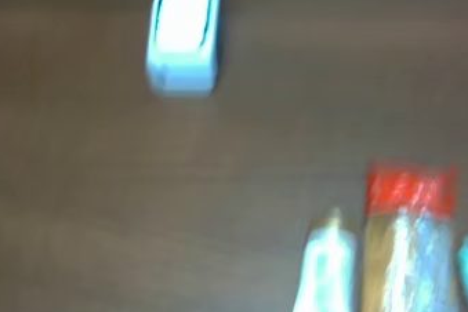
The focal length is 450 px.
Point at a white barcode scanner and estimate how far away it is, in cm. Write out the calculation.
Location: (182, 29)
Endpoints: (149, 30), (216, 33)
Size in the image = sqrt((216 - 149)**2 + (33 - 30)**2) = 67 px
Real size ~ 9.3 cm
Depth = focal length * real size / size in the image = 450 * 9.3 / 67 = 62.5 cm
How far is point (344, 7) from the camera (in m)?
0.639
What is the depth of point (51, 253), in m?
0.560
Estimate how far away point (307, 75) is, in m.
0.601
